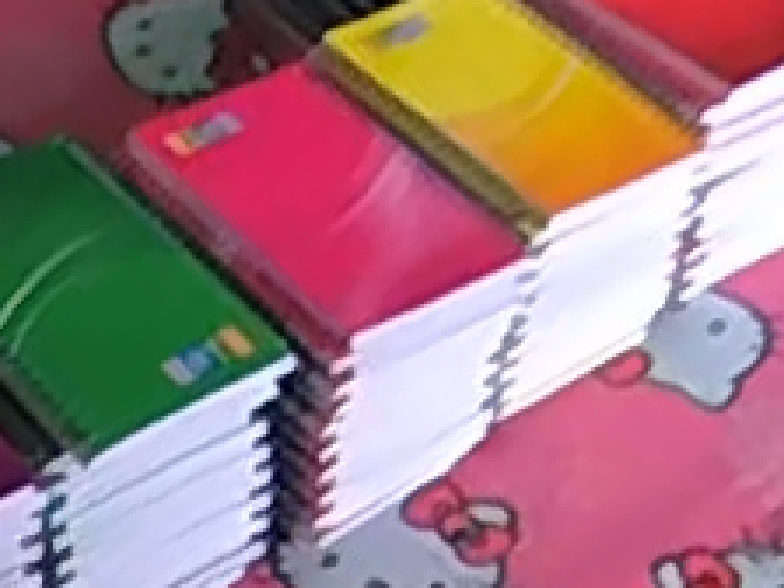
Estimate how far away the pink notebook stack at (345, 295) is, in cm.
76.7
